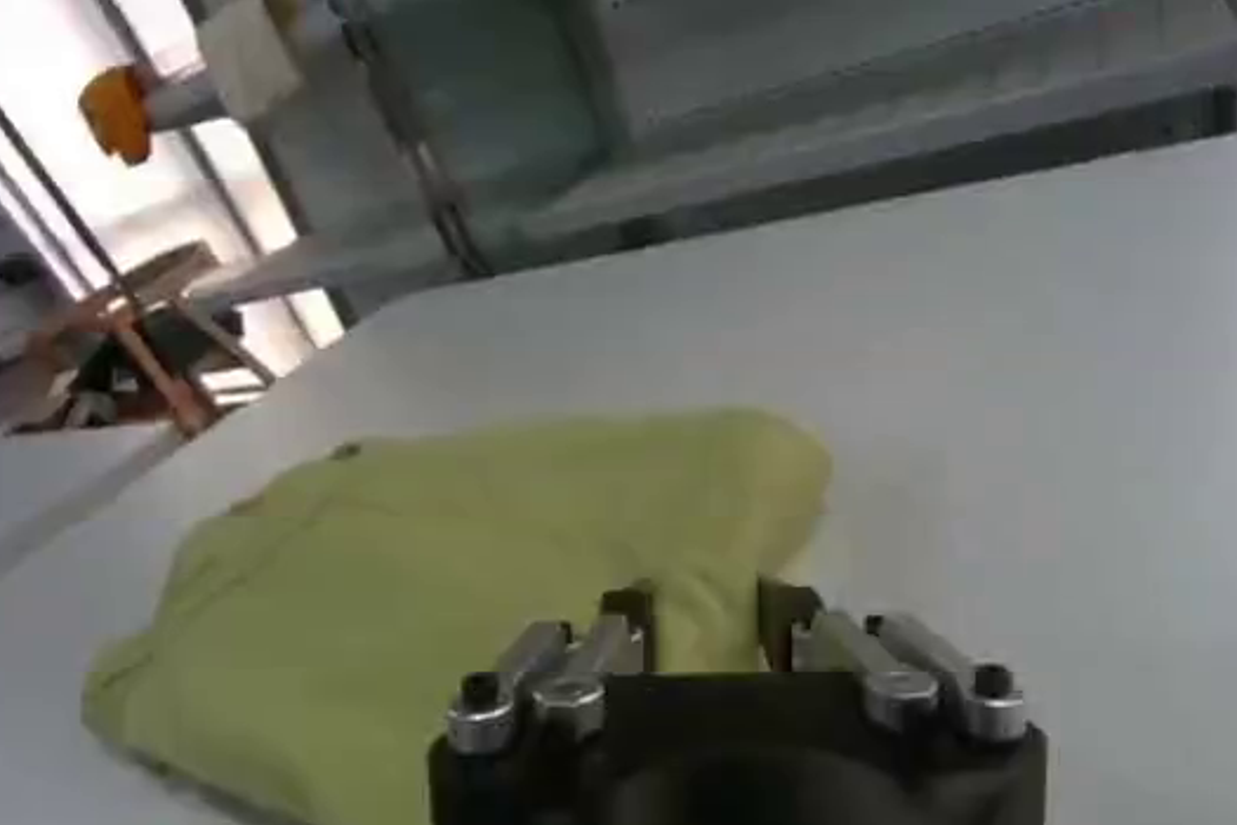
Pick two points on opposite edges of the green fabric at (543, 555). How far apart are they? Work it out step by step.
Physical size: about 22.4 cm
Edges: (176, 769), (780, 419)
Apparent size = sqrt((780 - 176)^2 + (769 - 419)^2) = 698 px
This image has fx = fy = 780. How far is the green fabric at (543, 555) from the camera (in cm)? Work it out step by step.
Distance = focal length * physical size / apparent size = 780 * 22.4 / 698 = 25.0 cm
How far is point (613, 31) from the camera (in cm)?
131.3
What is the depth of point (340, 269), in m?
1.405
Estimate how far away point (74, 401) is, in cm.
235.0
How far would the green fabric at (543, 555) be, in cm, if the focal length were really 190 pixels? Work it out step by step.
Distance = focal length * physical size / apparent size = 190 * 22.4 / 698 = 6.1 cm
